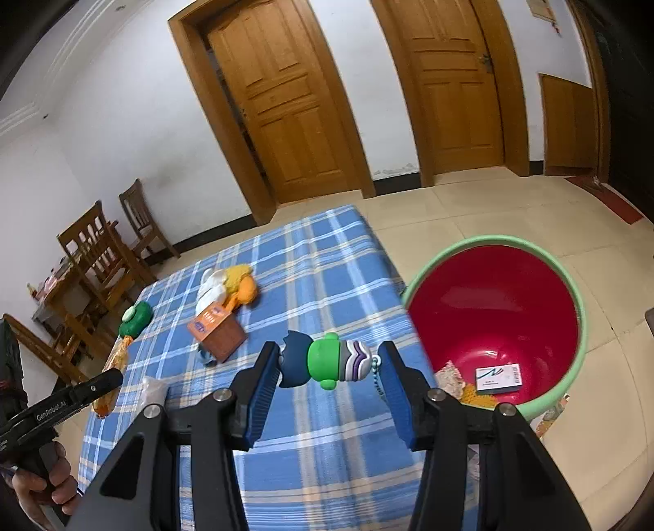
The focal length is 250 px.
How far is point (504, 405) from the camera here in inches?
2.51

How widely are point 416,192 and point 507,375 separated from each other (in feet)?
5.092

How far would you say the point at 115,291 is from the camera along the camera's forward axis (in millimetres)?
1165

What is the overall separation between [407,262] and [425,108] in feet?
4.167

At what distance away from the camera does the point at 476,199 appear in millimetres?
1348

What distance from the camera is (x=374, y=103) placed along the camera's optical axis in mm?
1287

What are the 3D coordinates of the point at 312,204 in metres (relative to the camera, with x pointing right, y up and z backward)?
(-0.125, 0.643, -1.969)

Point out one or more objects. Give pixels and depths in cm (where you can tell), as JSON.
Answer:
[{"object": "green flower-shaped container", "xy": [135, 317], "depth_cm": 38.4}, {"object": "small white box", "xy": [499, 378], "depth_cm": 34.8}, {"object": "red bucket", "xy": [581, 327]}, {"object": "orange carton", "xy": [215, 327], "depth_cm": 24.9}, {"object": "soft toy", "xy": [229, 284]}]

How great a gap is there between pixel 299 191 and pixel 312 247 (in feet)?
6.051

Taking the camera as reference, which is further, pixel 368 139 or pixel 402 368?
pixel 368 139

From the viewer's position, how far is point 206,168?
65.60 inches

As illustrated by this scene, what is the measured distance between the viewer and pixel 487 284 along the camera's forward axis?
33.0cm

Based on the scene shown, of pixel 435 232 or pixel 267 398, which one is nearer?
pixel 267 398

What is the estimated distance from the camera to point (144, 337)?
36.9 centimetres

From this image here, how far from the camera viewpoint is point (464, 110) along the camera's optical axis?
54.12 inches

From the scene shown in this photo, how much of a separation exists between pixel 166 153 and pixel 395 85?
71.38 inches

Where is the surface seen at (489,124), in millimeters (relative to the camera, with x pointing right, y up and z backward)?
(1304, 1293, -1409)

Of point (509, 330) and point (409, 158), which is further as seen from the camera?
point (409, 158)
